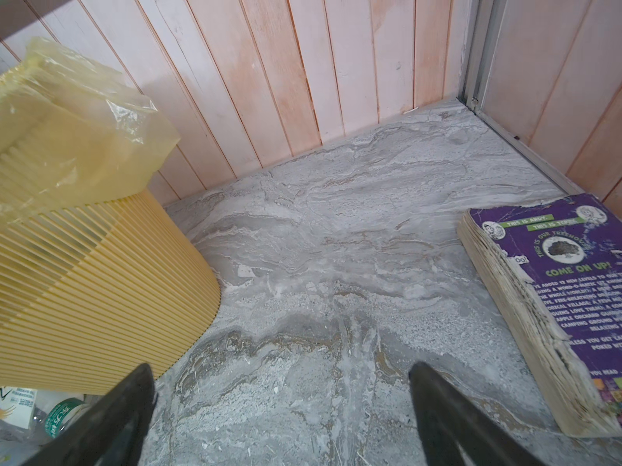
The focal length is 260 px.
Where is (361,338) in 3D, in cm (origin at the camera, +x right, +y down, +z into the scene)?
(5.4, 11.2, 30.4)

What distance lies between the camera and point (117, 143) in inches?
7.41

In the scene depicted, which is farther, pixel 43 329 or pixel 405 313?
pixel 405 313

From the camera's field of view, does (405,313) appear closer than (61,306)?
No

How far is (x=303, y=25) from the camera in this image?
409mm

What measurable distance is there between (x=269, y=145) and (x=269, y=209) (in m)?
0.153

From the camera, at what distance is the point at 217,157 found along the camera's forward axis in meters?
0.532

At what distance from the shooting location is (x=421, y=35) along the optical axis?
454 mm

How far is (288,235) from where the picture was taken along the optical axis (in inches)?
16.33

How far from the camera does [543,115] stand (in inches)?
16.66

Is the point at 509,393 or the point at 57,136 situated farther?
the point at 509,393

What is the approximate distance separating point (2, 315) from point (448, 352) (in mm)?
385

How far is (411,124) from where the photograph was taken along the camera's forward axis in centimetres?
48.8

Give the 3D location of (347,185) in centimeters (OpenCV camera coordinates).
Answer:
(5.7, -7.5, 44.5)

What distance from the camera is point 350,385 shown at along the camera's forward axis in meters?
0.281

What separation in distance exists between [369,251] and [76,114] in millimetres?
331

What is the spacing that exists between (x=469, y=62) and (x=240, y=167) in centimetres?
45.7
